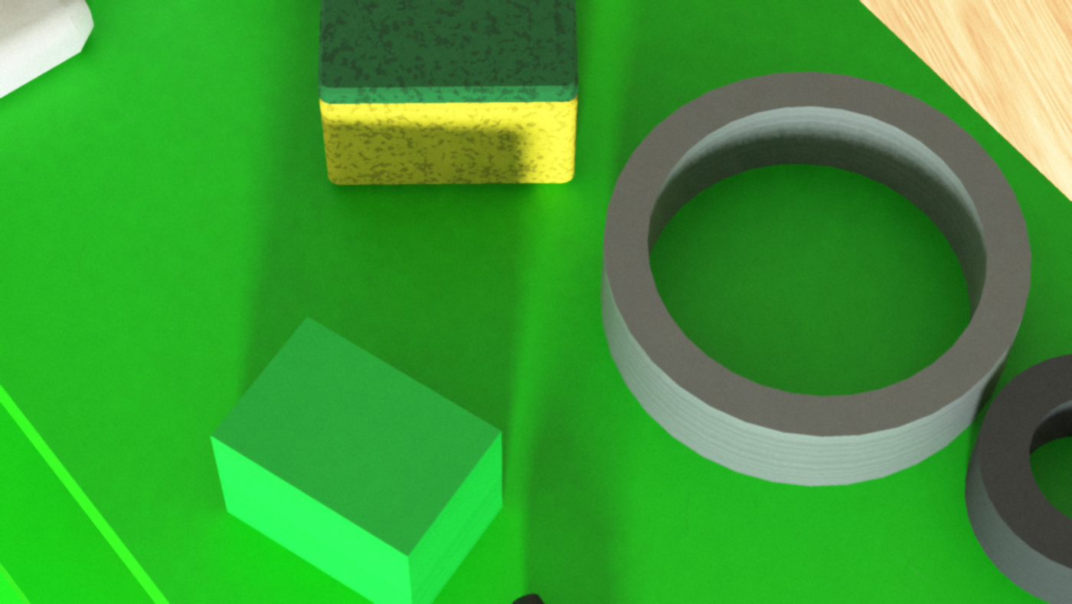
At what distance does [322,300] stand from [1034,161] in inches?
36.19

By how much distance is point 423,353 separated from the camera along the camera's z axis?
57.6cm

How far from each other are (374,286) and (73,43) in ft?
0.321

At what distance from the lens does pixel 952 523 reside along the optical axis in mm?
556

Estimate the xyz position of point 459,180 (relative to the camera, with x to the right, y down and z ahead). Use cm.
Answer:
(-1.8, -2.9, 59.6)

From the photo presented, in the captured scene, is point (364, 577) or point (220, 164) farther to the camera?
point (220, 164)

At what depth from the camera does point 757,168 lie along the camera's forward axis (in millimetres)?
603

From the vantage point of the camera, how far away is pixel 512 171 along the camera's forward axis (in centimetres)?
59.3

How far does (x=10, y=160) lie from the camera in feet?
1.975

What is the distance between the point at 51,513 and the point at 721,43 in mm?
302

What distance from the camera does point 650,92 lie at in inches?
24.15

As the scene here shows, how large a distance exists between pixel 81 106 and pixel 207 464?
0.103 meters

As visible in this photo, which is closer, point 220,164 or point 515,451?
point 515,451

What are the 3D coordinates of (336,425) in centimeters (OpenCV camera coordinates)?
(-4.2, 2.6, 52.6)

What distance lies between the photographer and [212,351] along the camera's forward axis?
0.576 meters

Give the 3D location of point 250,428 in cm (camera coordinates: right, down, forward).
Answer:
(-6.0, 2.6, 52.5)

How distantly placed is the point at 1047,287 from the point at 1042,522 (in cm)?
7.3

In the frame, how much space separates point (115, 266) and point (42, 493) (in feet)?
0.784

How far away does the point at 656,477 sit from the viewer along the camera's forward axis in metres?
0.561

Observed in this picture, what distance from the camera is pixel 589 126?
1.996 feet

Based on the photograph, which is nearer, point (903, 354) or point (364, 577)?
point (364, 577)
